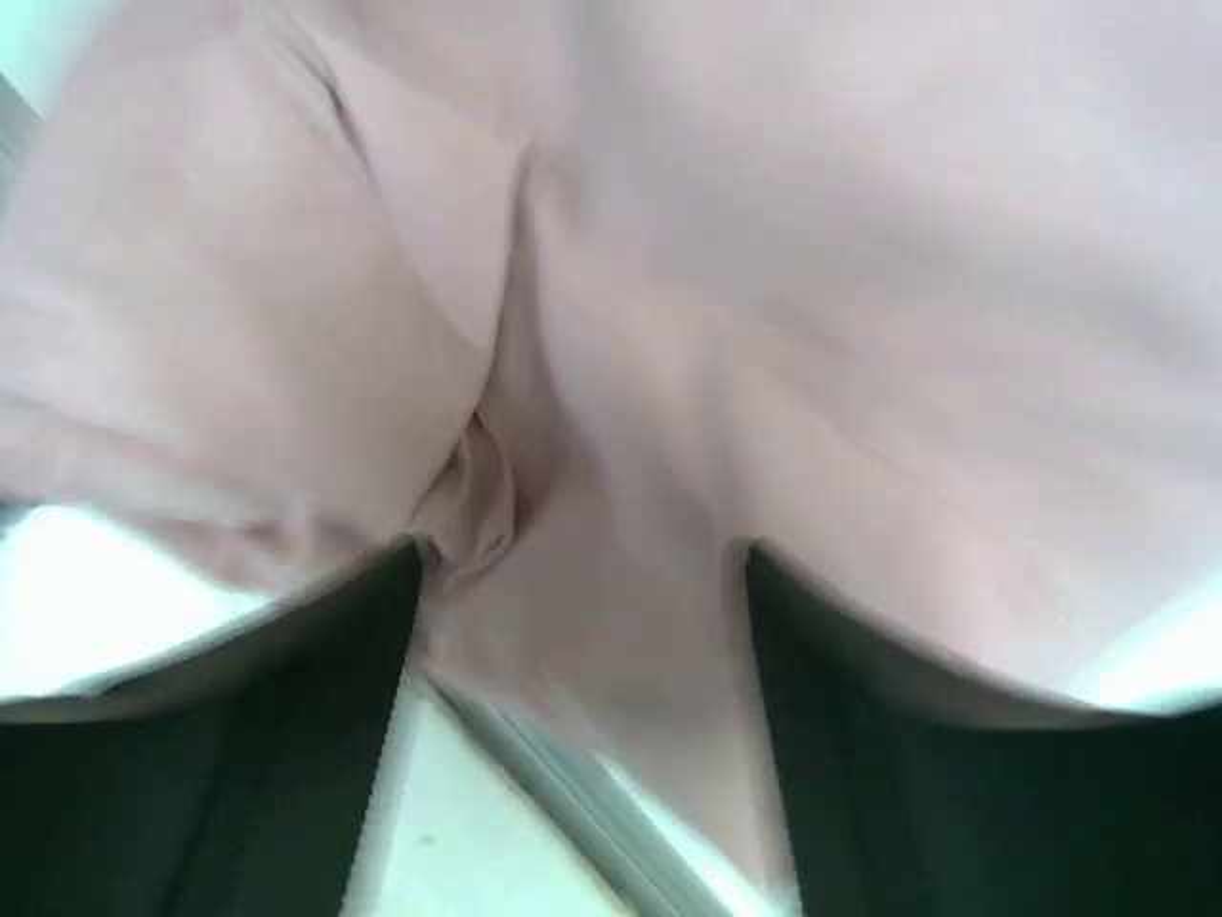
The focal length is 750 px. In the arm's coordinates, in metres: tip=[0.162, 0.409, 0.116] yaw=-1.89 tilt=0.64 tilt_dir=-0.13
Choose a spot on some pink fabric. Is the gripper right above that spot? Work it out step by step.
Pink fabric: pixel (579, 295)
Going straight down, the gripper lands at: (630, 453)
Offset right in the image ~ -0.016 m
Offset up in the image ~ 0.047 m
Image right, in the arm's axes = (cos(yaw), sin(yaw)) = (cos(-1.89), sin(-1.89)) = (-0.314, -0.949)
Image up, in the arm's axes = (-sin(yaw), cos(yaw)) = (0.949, -0.314)
Move = offset right * image right + offset up * image up = -0.016 * (-0.314, -0.949) + 0.047 * (0.949, -0.314) = (0.050, 0.000) m
Target = tip + move = (0.162, 0.409) + (0.050, 0.000) = (0.212, 0.409) m
Distance to move = sqrt(0.050**2 + 0.000**2) = 0.050 m
Lined up (within 0.02 m)? 0.050 >= 0.02, so no
